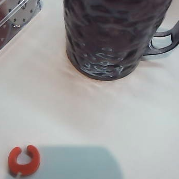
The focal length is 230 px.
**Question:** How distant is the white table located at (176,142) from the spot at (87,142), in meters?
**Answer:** 0.072 meters

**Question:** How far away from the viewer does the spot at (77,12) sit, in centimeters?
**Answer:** 14.9 centimeters

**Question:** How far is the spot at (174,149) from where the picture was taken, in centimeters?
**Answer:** 19.2 centimeters

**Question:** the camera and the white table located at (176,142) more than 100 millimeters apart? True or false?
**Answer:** true

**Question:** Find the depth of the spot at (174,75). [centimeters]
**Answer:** 22.2 centimeters

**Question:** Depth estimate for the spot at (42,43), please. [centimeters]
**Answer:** 22.7 centimeters

